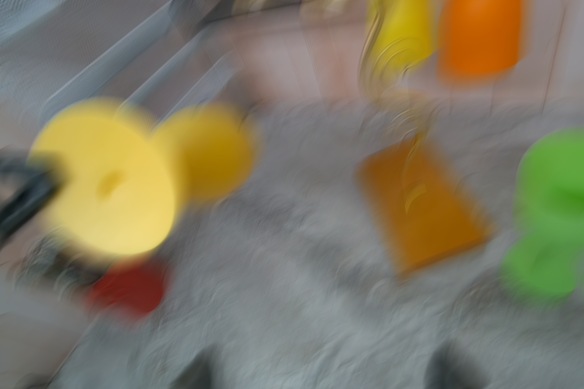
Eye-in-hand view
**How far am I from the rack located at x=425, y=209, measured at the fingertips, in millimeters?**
approximately 388 millimeters

